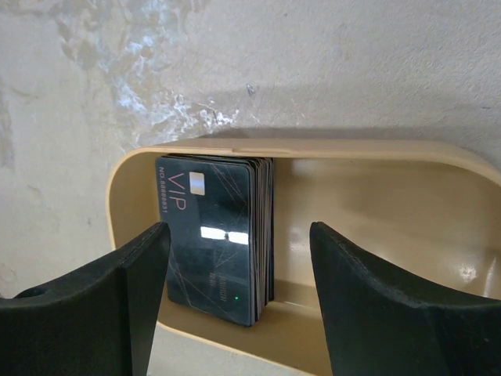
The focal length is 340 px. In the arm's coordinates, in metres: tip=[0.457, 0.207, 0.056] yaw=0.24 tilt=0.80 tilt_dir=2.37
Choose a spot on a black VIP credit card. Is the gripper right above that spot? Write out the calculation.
Black VIP credit card: pixel (214, 192)
Where the gripper would land: (249, 222)
Gap right in the picture ~ -0.018 m
Gap up in the picture ~ 0.013 m
Picture right, in the arm's axes = (cos(yaw), sin(yaw)) = (cos(0.24), sin(0.24)) = (0.971, 0.238)
Picture up, in the arm's axes = (-sin(yaw), cos(yaw)) = (-0.238, 0.971)
Move = gap right * picture right + gap up * picture up = -0.018 * (0.971, 0.238) + 0.013 * (-0.238, 0.971) = (-0.021, 0.008) m
Target = tip + move = (0.457, 0.207) + (-0.021, 0.008) = (0.436, 0.215) m
Length of the move = sqrt((-0.021)**2 + 0.008**2) = 0.022 m
Lined up (within 0.02 m)? 0.022 >= 0.02, so no
